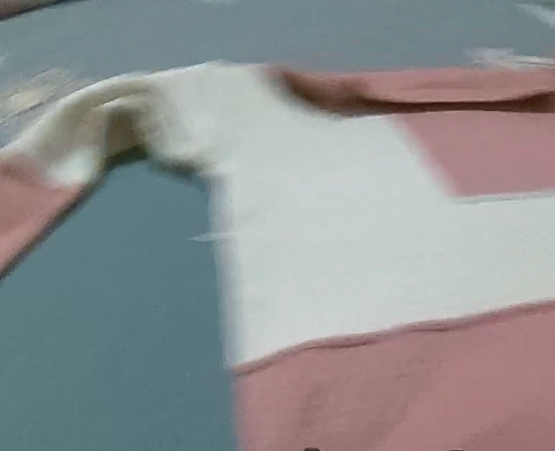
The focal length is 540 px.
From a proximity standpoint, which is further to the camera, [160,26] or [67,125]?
[160,26]

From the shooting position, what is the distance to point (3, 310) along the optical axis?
0.29 meters

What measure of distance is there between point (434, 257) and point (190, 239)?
0.467ft

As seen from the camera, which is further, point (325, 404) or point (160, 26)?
point (160, 26)

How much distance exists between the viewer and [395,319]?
25.8 centimetres

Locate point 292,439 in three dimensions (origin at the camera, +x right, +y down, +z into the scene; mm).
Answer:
(5, 87, 209)

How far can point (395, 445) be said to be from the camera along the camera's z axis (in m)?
0.20

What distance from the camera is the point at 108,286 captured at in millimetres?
294

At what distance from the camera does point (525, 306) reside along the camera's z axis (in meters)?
0.26

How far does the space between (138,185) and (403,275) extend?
7.63 inches

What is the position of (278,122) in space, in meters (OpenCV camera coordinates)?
(-0.001, -0.078, 0.402)

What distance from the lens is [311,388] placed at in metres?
0.23

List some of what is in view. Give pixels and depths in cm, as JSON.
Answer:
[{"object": "blue-grey bed sheet", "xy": [31, 354], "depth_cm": 25.9}, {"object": "pink-and-white block sweater", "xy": [392, 239], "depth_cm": 30.6}]

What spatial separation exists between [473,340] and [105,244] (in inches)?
8.71

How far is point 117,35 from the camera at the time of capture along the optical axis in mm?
665

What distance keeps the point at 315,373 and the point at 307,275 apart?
0.06m

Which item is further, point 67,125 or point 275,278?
point 67,125

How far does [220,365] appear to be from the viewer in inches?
9.71
